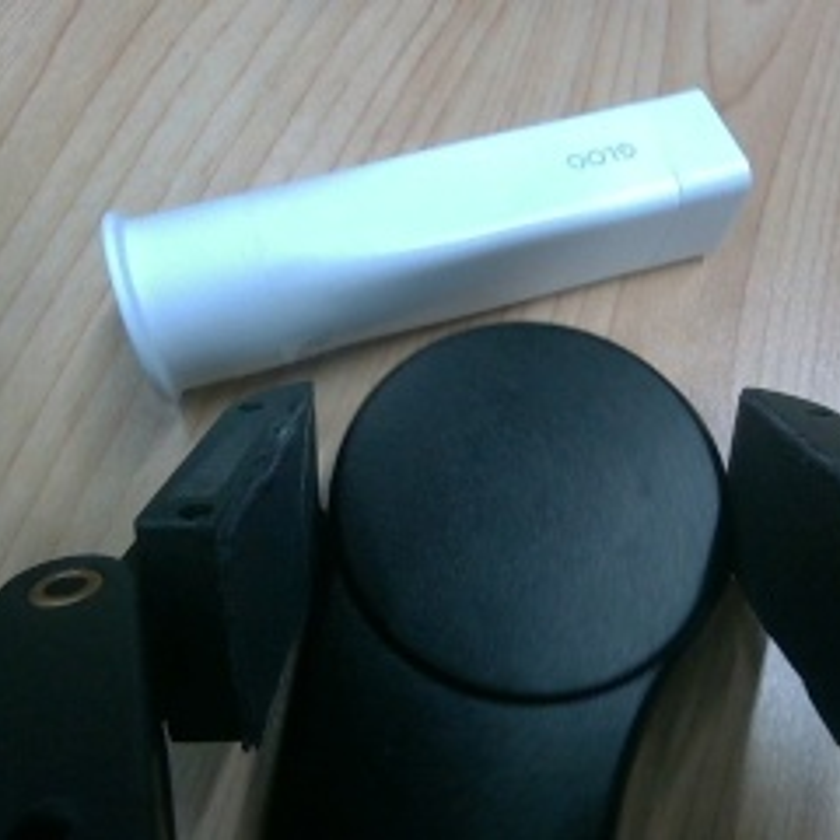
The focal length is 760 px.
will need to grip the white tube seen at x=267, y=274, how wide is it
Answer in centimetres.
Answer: Around 2.3 centimetres across.
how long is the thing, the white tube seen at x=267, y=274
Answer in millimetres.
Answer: It's 87 millimetres long.
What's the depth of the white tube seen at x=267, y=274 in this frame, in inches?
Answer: About 3.9 inches from the camera.
